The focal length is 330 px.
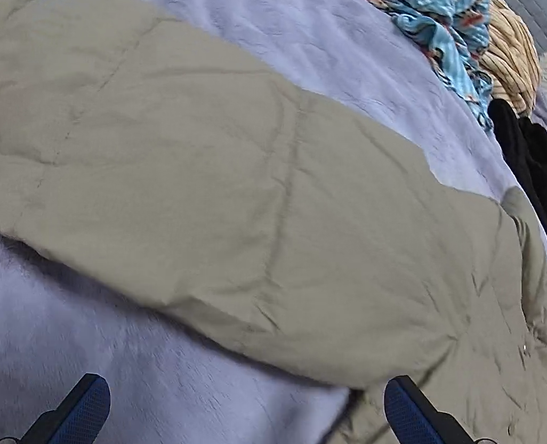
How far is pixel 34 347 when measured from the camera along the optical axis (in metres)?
0.104

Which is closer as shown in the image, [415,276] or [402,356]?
[402,356]

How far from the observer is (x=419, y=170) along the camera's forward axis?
0.219 meters

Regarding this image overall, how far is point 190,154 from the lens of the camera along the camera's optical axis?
14.8 cm

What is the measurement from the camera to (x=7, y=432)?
80mm

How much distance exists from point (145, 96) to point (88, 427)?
14.8cm

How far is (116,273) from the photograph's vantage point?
0.380ft

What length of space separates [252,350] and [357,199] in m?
0.101

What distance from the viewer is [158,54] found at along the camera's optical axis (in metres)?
0.165

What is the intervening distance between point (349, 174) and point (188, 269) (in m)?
0.109

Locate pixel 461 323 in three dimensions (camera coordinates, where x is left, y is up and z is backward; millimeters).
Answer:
(-138, -66, -203)

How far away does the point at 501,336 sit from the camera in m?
0.245

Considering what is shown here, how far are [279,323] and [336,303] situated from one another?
31mm

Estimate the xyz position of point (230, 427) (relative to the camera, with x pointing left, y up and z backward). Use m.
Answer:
(0.019, -0.092, -0.127)

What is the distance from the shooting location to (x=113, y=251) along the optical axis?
11.8 centimetres

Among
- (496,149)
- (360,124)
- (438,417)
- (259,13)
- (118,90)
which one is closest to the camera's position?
(438,417)

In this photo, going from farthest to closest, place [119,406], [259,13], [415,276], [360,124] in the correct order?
[259,13]
[360,124]
[415,276]
[119,406]

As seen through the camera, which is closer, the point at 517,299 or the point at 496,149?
the point at 517,299

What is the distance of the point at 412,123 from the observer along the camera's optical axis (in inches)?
12.10

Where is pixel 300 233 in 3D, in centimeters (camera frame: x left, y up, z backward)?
(-1.3, -0.5, -15.6)

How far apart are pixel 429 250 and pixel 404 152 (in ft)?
0.234

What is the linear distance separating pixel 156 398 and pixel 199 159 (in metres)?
0.109

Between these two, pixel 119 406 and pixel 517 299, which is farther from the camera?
pixel 517 299
